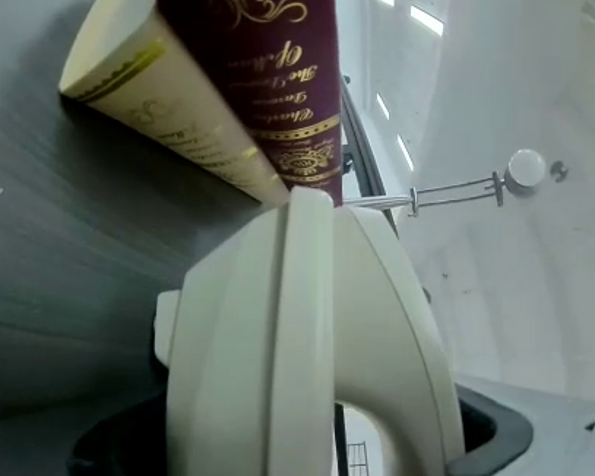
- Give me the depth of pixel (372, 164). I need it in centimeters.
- 76.5 centimeters
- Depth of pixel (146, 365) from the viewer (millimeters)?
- 79 millimeters
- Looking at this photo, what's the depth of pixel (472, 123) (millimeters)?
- 2112 millimeters
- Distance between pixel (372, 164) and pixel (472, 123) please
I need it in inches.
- 100.0 inches
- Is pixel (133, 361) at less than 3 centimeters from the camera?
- no
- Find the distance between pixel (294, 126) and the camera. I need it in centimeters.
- 9.2 centimeters
